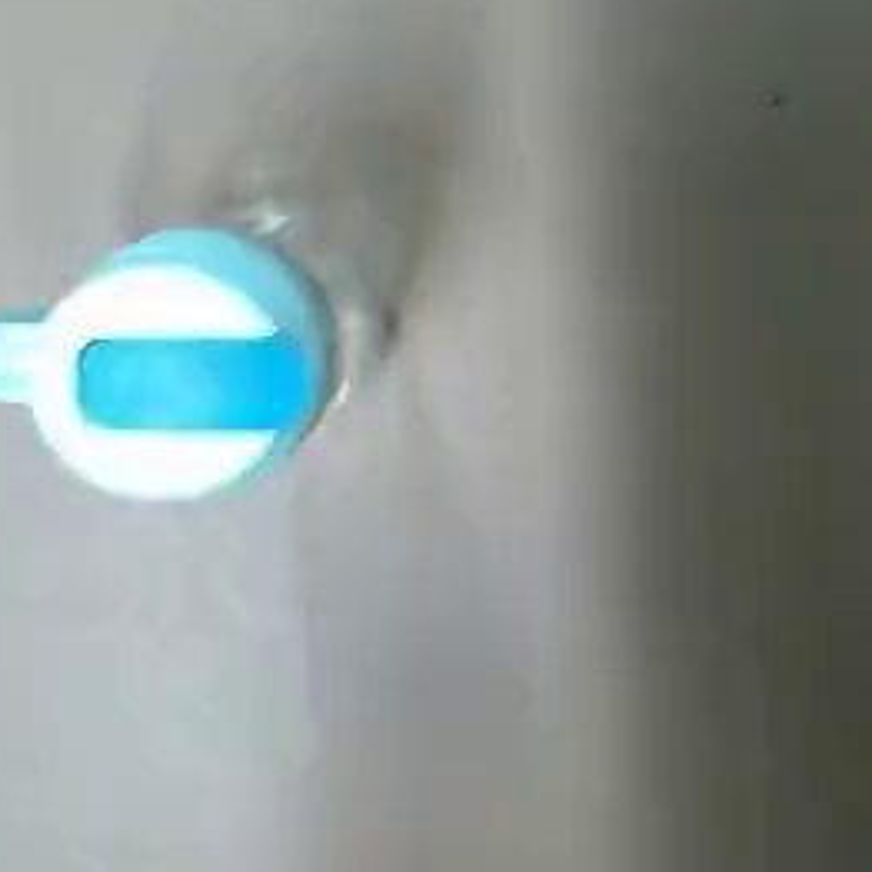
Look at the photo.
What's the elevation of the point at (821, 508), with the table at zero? It's 0.000 m up.
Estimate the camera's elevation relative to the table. It's 0.486 m up.
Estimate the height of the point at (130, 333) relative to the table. It's 0.191 m up.
